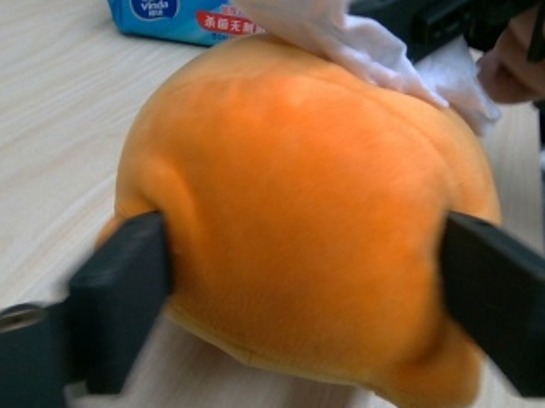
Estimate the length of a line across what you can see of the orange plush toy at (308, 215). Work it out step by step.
Real size ≈ 7.7 cm
Endpoints: (122, 158), (436, 255)
Size in pixels = √((436 - 122)² + (255 - 158)²) = 329 px
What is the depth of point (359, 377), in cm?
8.1
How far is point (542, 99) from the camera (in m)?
0.173
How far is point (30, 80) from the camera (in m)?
0.243
